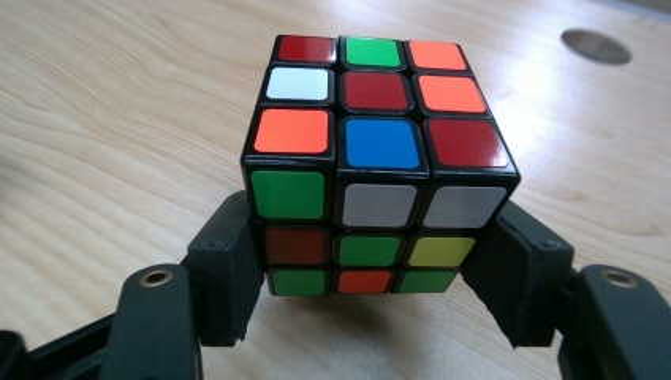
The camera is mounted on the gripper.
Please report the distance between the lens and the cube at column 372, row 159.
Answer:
2.6 in
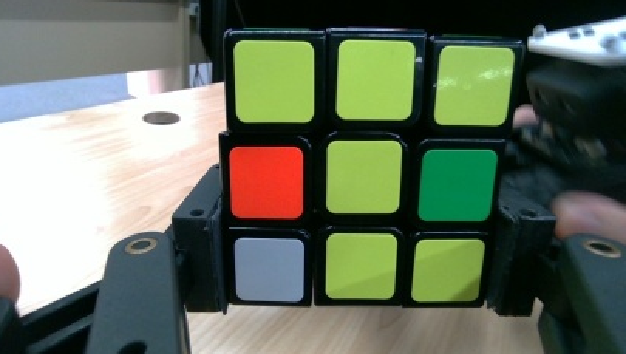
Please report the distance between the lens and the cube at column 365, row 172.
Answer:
3.0 in
